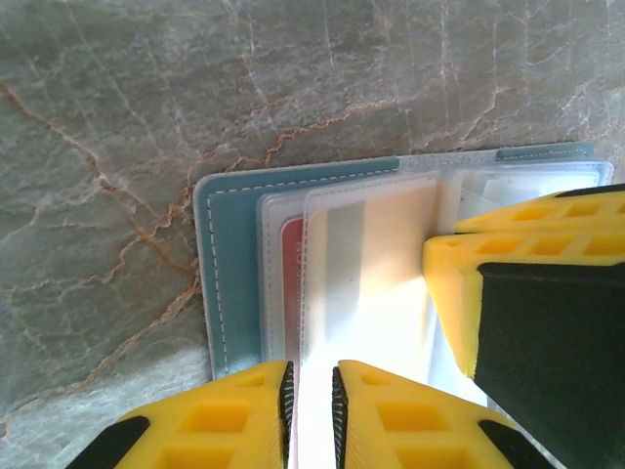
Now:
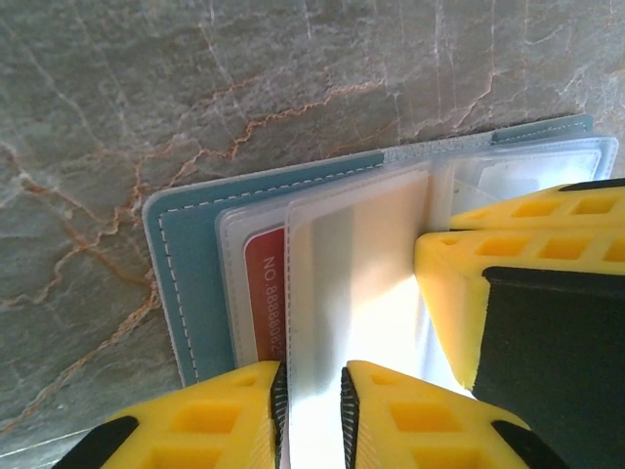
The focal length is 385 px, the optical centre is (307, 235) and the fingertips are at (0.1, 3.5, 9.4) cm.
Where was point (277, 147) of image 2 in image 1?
[303, 155]
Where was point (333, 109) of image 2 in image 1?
[351, 124]
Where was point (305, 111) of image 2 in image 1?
[327, 125]
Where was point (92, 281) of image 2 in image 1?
[148, 267]
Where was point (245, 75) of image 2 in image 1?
[278, 95]
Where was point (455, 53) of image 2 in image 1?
[460, 74]
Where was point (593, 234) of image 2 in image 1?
[578, 232]
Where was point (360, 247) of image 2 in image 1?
[373, 242]
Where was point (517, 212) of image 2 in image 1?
[514, 217]
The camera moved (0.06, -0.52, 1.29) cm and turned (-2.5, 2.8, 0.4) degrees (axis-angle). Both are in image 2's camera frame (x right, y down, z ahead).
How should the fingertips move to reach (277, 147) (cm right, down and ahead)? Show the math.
Same point in image 1: (303, 155)
Lens distortion: small, but the shift is too small to rely on once the turn is undone
Estimated depth ≈ 8.4 cm
Right of the camera = (x - centre x) * depth / focal length = (277 - 307) * 8.4 / 385 = -0.7 cm
Down from the camera = (y - centre y) * depth / focal length = (147 - 235) * 8.4 / 385 = -1.9 cm
Offset = (right, down, depth) - fingertips = (-0.7, -1.9, 8.4) - (0.1, 3.5, 9.4) = (-0.8, -5.4, -1.0) cm
If I closed now, would that point be between the fingertips? no
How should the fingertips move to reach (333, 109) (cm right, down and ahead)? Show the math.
Same point in image 1: (351, 124)
Lens distortion: small
With the camera's turn undone = (351, 124) rotated by (2.5, -2.8, -0.4) degrees = (332, 106)
Shift in y = 106 - 109 = -3 px, too small to triangulate
Estimated depth ≈ 8.8 cm
Right of the camera = (x - centre x) * depth / focal length = (333 - 307) * 8.8 / 385 = 0.6 cm
Down from the camera = (y - centre y) * depth / focal length = (109 - 235) * 8.8 / 385 = -2.9 cm
Offset = (right, down, depth) - fingertips = (0.6, -2.9, 8.8) - (0.1, 3.5, 9.4) = (0.5, -6.4, -0.6) cm
If I closed now, would that point be between the fingertips? no
